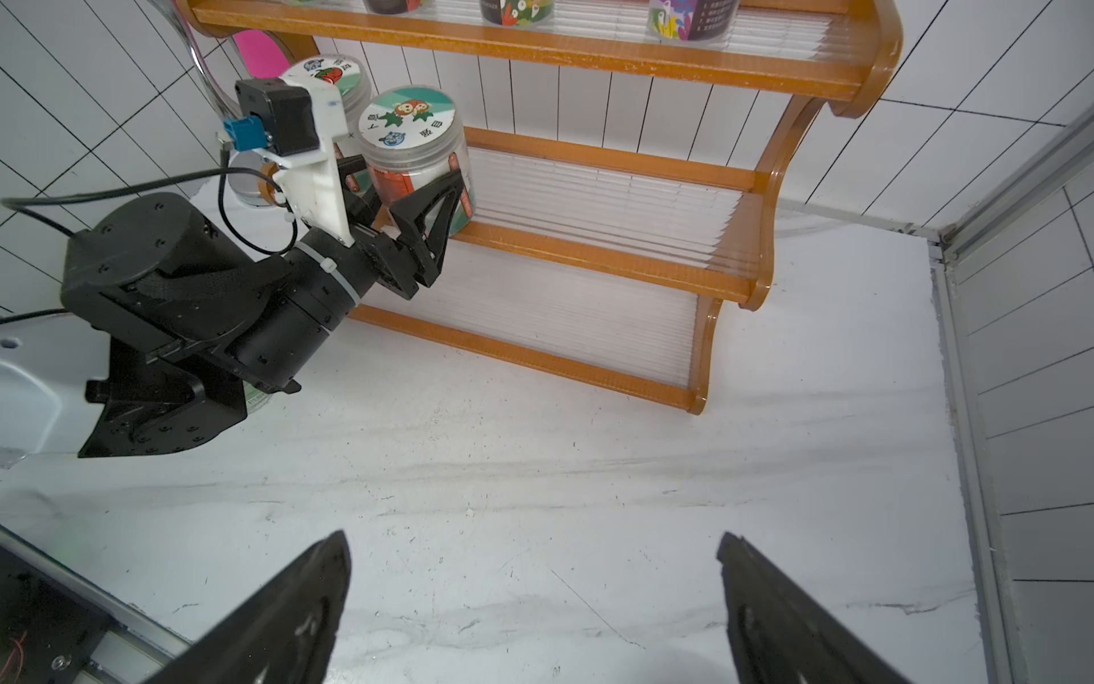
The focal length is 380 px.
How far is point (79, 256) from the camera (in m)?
0.196
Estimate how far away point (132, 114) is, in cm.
59.6
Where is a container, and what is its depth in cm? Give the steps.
Position in the image: (412, 126)
Endpoints: (369, 169), (467, 154)
Size in the image = sqrt((467 - 369)^2 + (169 - 154)^2) = 99 px
Real size ≈ 7.6 cm
Depth = focal length * real size / size in the image = 380 * 7.6 / 99 = 29.2 cm
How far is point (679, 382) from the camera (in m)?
0.447
